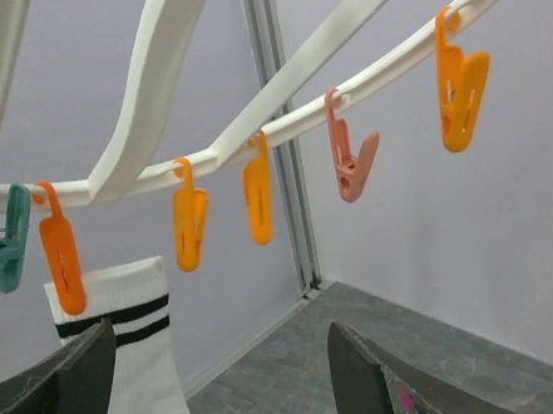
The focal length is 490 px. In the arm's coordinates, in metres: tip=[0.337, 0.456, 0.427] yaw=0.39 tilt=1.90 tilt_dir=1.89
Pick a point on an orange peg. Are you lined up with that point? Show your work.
Orange peg: at (62, 261)
Where the gripper would land if lowered straight down: below the image
Offset right in the image: about -0.098 m
Offset up in the image: about 0.124 m
Image right, in the arm's axes = (cos(yaw), sin(yaw)) = (cos(0.39), sin(0.39)) = (0.925, 0.380)
Image up, in the arm's axes = (-sin(yaw), cos(yaw)) = (-0.380, 0.925)
Move = offset right * image right + offset up * image up = -0.098 * (0.925, 0.380) + 0.124 * (-0.380, 0.925) = (-0.138, 0.077) m
Goal = tip + move = (0.337, 0.456) + (-0.138, 0.077) = (0.199, 0.533) m
Distance to move = sqrt((-0.138)^2 + 0.077^2) = 0.158 m
Lined up (within 0.02 m)? 0.158 >= 0.02, so no
